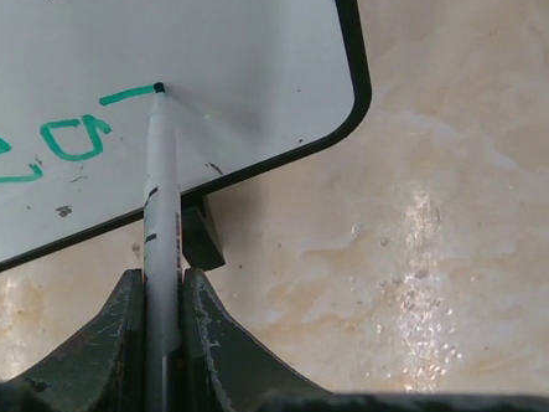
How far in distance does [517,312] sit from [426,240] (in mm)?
42

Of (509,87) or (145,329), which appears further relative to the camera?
(509,87)

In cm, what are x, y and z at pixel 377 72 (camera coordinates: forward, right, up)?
(21.6, 3.8, 5.1)

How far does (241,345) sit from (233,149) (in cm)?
11.0

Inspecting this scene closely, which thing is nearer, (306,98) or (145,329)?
(145,329)

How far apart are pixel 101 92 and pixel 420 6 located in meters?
0.128

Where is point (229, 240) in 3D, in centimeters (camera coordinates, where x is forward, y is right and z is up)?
(22.2, -1.9, -1.4)

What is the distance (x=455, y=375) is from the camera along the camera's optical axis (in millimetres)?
222

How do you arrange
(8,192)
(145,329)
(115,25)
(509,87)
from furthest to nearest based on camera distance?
(509,87) > (8,192) > (115,25) > (145,329)

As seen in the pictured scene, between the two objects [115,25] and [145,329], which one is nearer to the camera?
[145,329]

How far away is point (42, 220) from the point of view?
0.193 meters

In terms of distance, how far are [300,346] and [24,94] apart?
14.4 cm

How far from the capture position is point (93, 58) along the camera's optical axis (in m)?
0.146

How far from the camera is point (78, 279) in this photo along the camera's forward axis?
226 millimetres

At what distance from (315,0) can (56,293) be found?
163 millimetres

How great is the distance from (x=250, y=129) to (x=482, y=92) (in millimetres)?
91

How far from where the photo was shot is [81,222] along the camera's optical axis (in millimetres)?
200

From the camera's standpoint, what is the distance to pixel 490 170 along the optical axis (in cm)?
21.6

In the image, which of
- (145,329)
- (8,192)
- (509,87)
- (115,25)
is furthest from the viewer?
(509,87)

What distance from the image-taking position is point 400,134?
217 millimetres

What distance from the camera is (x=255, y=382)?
2.87 inches

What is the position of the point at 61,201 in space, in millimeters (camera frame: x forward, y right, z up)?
(188, -78, 2)

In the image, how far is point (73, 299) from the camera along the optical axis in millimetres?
227
